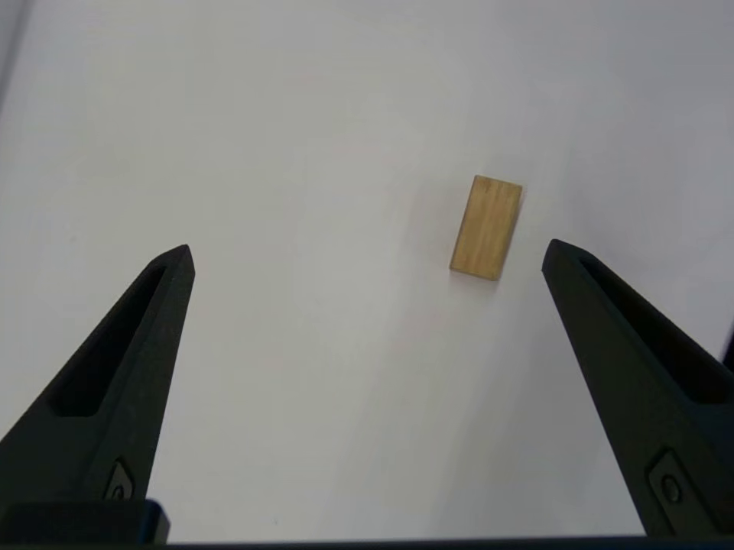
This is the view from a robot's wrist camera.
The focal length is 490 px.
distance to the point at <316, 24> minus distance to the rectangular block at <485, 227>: 5.3 cm
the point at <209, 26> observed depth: 36.5 cm
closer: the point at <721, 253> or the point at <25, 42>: The point at <721, 253>
